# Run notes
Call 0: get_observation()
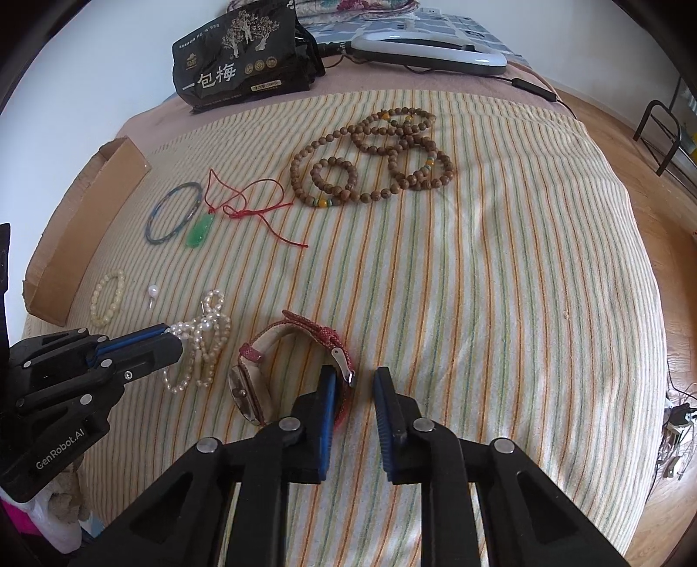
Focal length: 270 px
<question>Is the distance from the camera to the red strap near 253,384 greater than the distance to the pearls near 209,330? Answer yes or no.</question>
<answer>No</answer>
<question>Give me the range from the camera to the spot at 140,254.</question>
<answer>Approx. 19.1cm</answer>
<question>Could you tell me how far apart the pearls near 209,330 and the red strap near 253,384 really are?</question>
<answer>Approx. 5.6cm</answer>
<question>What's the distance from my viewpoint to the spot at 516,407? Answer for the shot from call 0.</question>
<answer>Approx. 10.8cm</answer>
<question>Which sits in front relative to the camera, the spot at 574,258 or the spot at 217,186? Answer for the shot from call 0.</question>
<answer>The spot at 574,258</answer>
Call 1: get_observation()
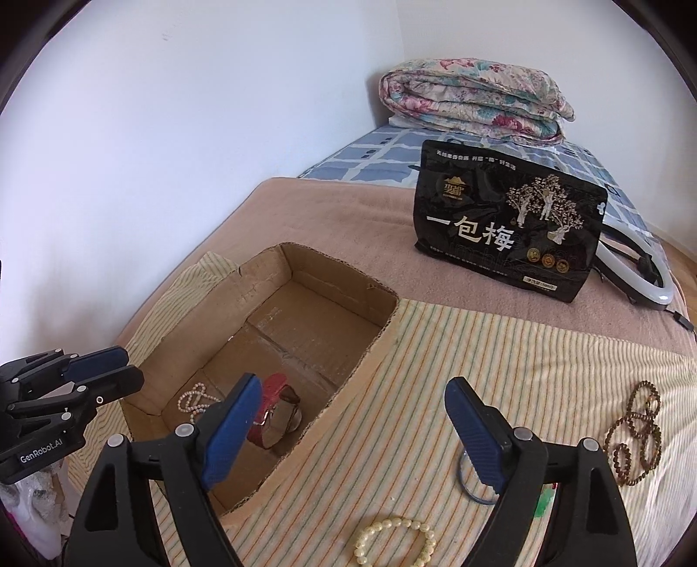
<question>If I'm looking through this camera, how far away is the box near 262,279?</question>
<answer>Approx. 30.6cm</answer>
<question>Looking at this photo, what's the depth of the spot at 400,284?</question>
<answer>Approx. 32.2cm</answer>
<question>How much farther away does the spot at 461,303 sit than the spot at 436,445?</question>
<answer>Approx. 9.5cm</answer>
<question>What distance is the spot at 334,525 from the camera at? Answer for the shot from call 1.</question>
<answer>Approx. 16.1cm</answer>
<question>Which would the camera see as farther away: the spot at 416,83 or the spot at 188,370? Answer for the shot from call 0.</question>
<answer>The spot at 416,83</answer>
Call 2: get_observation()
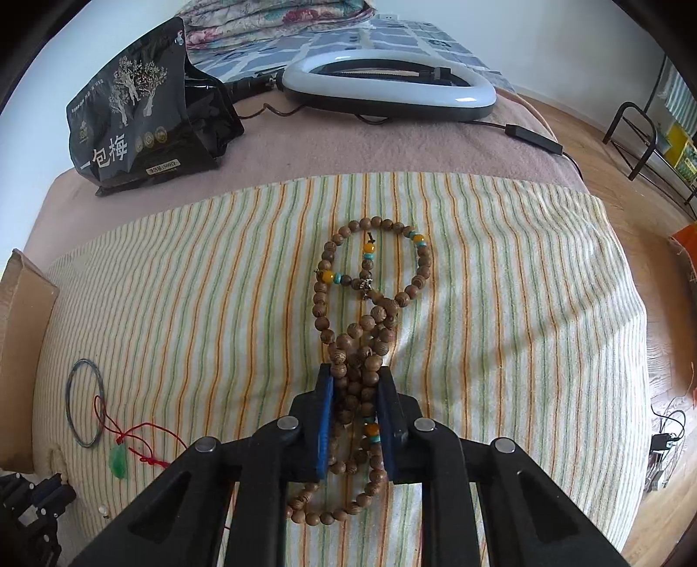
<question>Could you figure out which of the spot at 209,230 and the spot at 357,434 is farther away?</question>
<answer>The spot at 209,230</answer>
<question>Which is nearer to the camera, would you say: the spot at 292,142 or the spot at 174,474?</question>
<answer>The spot at 174,474</answer>
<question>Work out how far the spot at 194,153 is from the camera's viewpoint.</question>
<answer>Approx. 17.6cm</answer>
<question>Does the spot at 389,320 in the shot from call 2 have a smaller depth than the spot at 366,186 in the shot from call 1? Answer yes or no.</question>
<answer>Yes</answer>
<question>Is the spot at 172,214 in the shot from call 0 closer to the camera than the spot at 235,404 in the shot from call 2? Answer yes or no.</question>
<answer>No</answer>
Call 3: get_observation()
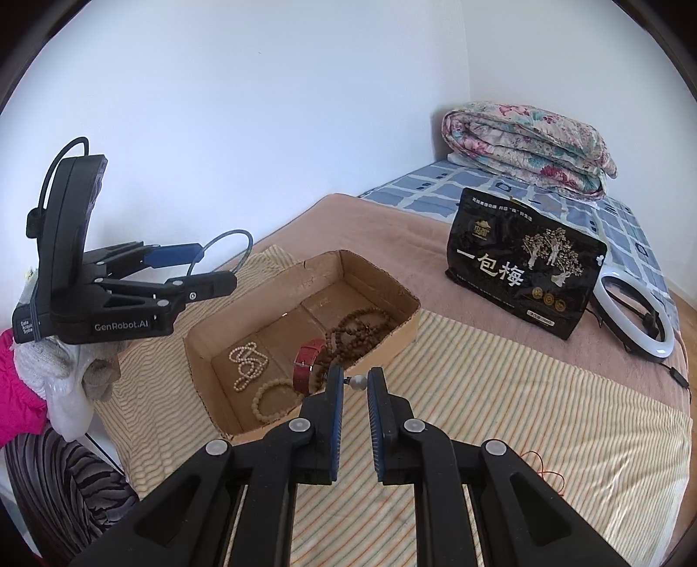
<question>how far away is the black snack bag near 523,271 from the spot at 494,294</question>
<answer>Approx. 6.0cm</answer>
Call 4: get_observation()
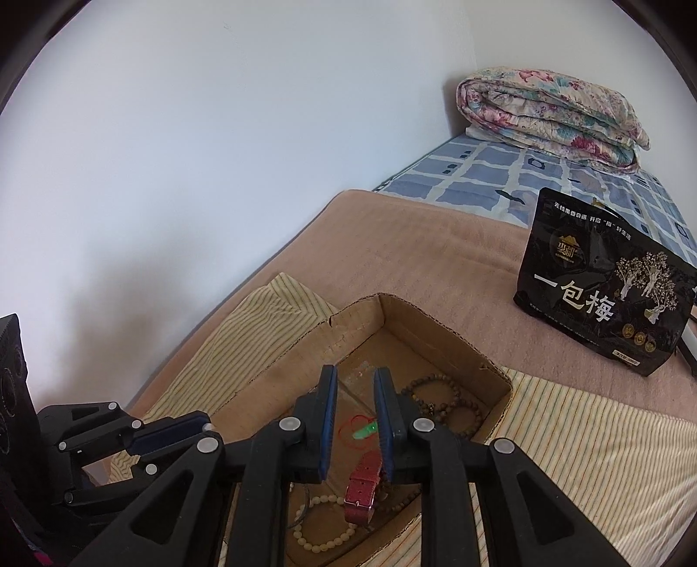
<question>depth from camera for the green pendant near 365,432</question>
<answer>Approx. 23.5cm</answer>
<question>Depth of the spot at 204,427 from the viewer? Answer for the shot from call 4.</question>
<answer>Approx. 13.2cm</answer>
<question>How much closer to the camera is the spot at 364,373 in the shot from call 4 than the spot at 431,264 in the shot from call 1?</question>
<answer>6.3cm</answer>
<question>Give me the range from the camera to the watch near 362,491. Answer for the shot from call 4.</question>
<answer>Approx. 15.5cm</answer>
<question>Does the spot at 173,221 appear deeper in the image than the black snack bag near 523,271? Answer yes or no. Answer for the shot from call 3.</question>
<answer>Yes</answer>
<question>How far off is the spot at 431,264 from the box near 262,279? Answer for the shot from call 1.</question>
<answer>Approx. 21.4cm</answer>
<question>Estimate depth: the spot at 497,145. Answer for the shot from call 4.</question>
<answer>Approx. 72.9cm</answer>
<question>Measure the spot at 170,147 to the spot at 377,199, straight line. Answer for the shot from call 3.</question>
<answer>Approx. 55.3cm</answer>
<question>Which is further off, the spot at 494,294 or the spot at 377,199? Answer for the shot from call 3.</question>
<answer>The spot at 377,199</answer>
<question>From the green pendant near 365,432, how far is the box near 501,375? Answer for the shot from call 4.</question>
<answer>Approx. 13.5cm</answer>
